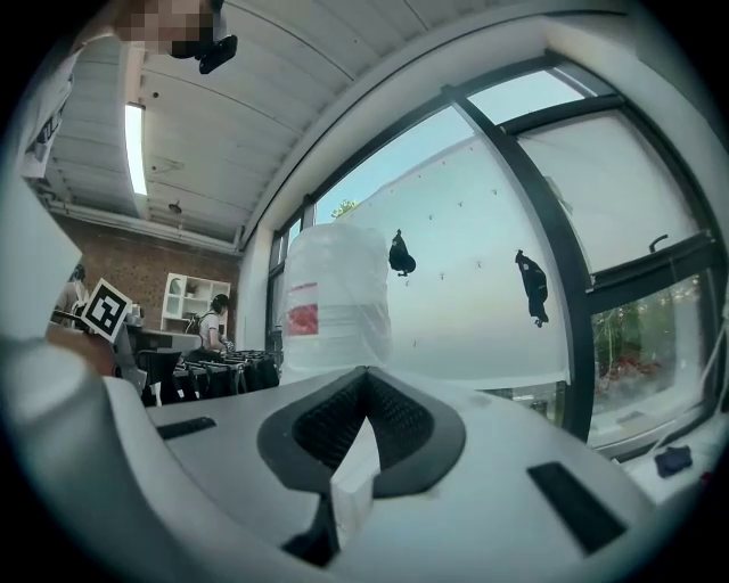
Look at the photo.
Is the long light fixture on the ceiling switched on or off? The long ceiling light is switched on.
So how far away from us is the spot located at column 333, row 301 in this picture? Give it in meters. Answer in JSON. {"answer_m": 0.32}
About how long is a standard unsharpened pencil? A standard unsharpened pencil is about 19 centimetres long.
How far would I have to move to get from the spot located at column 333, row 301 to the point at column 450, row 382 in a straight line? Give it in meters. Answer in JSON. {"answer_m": 0.69}
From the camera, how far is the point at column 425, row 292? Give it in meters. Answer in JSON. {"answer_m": 0.82}
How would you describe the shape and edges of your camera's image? Wide fisheye view with dark, rounded corners.
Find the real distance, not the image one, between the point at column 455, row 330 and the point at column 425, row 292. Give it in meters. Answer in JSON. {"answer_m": 0.23}
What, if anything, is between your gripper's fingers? A thin, pale piece with a pointed top is between the dark finger pads.
